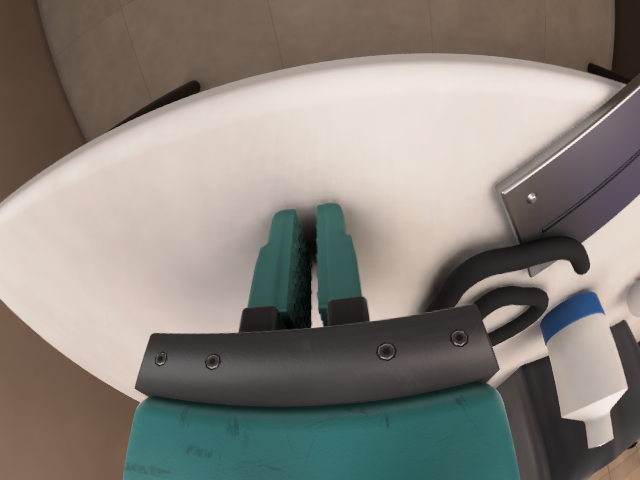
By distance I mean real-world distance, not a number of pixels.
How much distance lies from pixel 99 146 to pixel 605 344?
38.2 cm

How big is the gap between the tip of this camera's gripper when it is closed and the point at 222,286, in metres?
0.068

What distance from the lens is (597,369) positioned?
0.130m

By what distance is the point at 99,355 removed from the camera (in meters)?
0.270

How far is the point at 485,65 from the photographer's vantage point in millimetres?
82

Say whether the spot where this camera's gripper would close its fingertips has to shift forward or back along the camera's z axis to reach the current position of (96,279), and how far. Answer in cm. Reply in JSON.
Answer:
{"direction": "forward", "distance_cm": 2.6}

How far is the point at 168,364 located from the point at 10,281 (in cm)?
32.3

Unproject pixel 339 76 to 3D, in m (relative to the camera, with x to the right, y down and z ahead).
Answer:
(0.007, -0.058, 0.087)

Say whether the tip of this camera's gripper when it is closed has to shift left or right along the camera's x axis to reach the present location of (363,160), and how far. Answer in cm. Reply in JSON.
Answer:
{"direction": "right", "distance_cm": 2.0}

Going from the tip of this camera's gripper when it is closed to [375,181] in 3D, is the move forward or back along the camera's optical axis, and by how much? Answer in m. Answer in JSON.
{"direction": "back", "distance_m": 0.019}

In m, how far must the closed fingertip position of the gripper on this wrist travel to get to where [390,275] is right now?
0.052

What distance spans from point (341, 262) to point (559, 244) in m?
0.126

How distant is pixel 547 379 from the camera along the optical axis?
27.9cm

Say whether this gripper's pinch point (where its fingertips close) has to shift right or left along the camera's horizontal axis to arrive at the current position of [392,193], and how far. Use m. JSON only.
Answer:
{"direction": "right", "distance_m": 0.034}

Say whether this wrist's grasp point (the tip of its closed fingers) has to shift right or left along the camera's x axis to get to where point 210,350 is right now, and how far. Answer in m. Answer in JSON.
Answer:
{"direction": "left", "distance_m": 0.026}

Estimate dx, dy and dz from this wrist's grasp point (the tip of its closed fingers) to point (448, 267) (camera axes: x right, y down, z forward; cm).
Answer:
(7.8, 1.7, 1.9)

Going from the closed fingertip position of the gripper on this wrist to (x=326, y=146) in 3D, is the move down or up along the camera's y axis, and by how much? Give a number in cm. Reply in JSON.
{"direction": "up", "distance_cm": 3.5}

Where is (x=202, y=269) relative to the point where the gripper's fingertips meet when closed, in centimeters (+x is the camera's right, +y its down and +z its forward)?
(-6.4, 1.8, 1.7)

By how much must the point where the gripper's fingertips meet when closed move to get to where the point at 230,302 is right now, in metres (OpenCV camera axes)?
(-0.055, 0.041, 0.038)

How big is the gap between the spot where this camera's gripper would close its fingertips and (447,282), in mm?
77
